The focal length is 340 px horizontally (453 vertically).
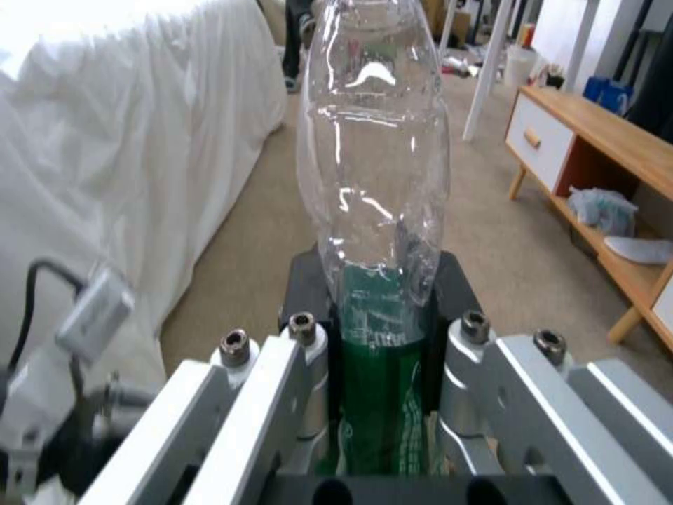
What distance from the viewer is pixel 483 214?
1.511 meters

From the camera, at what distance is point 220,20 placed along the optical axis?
118.3 cm

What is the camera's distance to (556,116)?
133.9 cm

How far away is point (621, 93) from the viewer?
2.383 m

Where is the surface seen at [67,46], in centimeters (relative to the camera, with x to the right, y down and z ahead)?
(-45.1, -25.7, 56.8)

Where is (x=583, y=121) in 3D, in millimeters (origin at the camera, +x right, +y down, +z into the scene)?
(933, -369, 1287)

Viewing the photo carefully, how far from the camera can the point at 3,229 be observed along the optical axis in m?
0.441

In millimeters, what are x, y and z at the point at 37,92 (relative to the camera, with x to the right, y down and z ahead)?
(-454, -180, 513)

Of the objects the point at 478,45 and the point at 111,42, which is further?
the point at 478,45

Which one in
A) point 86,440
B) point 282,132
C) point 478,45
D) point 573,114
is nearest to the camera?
point 86,440

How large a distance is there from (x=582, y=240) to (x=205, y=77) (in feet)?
5.142

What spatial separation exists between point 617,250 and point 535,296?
0.810 ft

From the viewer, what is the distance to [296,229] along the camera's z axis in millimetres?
1255

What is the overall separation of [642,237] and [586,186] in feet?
0.769

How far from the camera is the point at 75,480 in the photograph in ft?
0.832

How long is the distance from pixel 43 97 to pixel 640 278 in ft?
4.662

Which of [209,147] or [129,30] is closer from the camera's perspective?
[129,30]

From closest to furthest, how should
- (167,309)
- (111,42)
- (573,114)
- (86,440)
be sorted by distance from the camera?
(86,440) < (111,42) < (167,309) < (573,114)

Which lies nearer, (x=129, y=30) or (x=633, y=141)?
(x=129, y=30)

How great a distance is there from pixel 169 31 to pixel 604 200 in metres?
1.402

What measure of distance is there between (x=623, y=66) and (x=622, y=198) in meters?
2.220

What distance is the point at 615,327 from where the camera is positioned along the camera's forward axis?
1.028 metres

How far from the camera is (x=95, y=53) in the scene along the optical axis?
0.621 m
